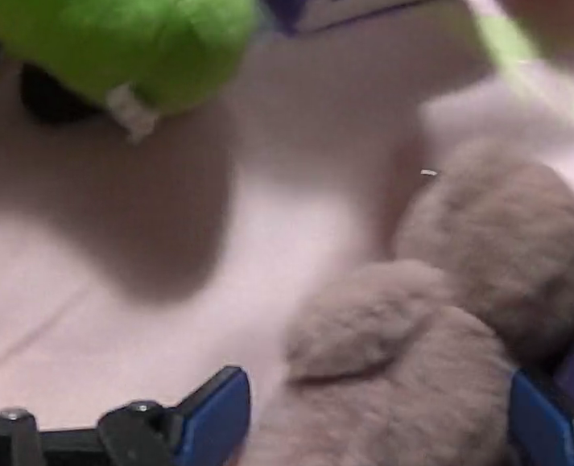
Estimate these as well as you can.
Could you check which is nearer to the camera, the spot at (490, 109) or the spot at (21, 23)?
The spot at (21, 23) is nearer the lens.
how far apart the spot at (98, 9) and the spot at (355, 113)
It's about 96 millimetres.
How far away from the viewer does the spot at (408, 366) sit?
Approximately 148 millimetres.
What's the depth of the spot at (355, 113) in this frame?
200 millimetres.
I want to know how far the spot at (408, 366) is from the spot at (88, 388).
roughly 83 millimetres
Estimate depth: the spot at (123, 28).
I'd say 139 millimetres.
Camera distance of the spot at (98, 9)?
138 millimetres from the camera.
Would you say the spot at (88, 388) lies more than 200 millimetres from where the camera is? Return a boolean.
false
